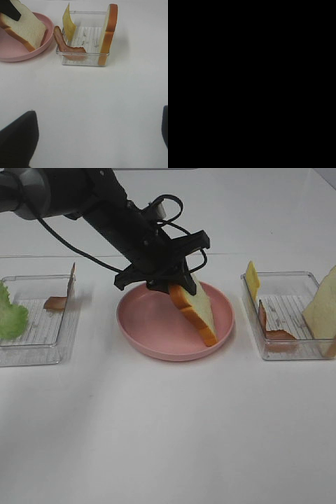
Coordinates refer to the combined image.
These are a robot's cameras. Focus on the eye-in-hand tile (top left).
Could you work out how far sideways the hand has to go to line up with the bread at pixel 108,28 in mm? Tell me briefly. 30 millimetres right.
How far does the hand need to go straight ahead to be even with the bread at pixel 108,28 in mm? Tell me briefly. 295 millimetres in the pointing direction.
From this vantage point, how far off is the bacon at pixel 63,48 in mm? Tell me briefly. About 452 millimetres.
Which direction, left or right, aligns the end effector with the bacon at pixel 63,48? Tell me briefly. I'm going with left.
